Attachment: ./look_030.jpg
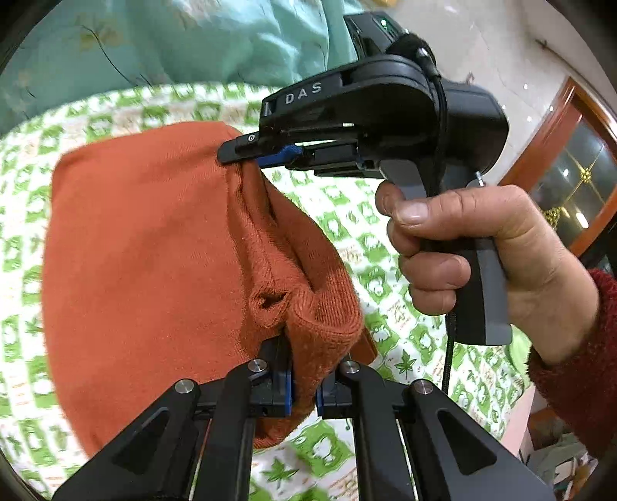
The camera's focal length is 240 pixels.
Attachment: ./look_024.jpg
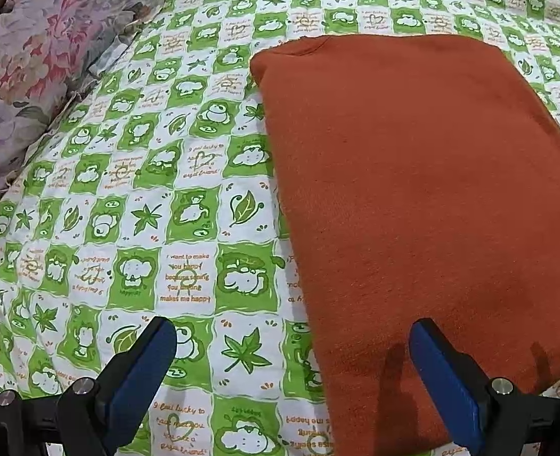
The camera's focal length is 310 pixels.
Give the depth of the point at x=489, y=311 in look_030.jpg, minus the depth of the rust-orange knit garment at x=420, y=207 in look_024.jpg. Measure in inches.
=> -2.6 inches
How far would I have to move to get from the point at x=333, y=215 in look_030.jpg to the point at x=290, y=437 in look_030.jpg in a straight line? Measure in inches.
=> about 10.3 inches
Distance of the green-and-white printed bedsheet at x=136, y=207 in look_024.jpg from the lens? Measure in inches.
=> about 8.9 inches
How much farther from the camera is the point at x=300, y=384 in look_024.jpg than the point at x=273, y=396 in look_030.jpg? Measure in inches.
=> 3.3 inches
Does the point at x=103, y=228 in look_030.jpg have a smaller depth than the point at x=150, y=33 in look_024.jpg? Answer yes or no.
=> yes
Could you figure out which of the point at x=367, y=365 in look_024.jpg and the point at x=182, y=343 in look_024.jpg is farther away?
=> the point at x=182, y=343 in look_024.jpg
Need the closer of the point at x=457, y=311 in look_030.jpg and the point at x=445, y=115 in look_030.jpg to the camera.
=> the point at x=445, y=115 in look_030.jpg
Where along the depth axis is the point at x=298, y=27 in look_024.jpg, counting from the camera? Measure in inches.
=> about 11.6 inches
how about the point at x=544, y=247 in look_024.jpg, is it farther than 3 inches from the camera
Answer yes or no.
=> yes
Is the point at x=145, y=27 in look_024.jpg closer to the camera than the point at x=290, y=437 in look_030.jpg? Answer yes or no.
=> no
